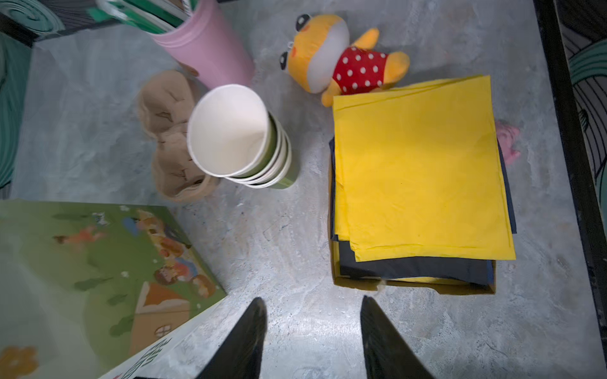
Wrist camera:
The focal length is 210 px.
How far from the camera would you say point (312, 185) is?
(A) 0.38 m
(B) 0.09 m
(C) 0.19 m
(A) 0.38 m
Could you check if point (418, 32) is closer to the camera than 0.24 m?
(A) Yes
(B) No
(B) No
what depth is point (352, 237) at
(A) 0.32 m
(B) 0.48 m
(C) 0.72 m
(D) 0.21 m
(A) 0.32 m
How far back from the lens is point (541, 207)?
(A) 0.15 m
(B) 0.31 m
(C) 0.08 m
(D) 0.04 m
(B) 0.31 m
Find the depth of point (473, 188).
(A) 0.27 m
(B) 0.57 m
(A) 0.27 m
dist point (312, 185) to point (418, 32)?
(A) 0.16 m
(B) 0.32 m
(B) 0.32 m
Check whether the distance from the camera to point (212, 156) is below 0.38 m.
(A) Yes
(B) No
(A) Yes
Check whether the distance from the camera to point (460, 357) is below 0.56 m.
(A) No
(B) Yes
(B) Yes
